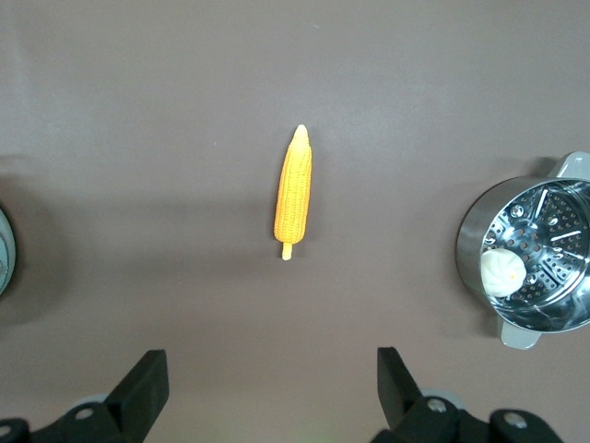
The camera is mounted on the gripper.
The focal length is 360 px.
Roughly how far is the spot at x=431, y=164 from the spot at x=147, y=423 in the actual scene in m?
0.55
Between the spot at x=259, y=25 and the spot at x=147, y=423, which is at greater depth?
spot at x=259, y=25
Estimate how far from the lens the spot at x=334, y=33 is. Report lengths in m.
0.54
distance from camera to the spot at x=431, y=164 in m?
0.57
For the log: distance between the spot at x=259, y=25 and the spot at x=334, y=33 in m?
0.11
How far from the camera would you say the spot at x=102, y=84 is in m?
0.55
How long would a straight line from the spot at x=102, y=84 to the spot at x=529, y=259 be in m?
0.75
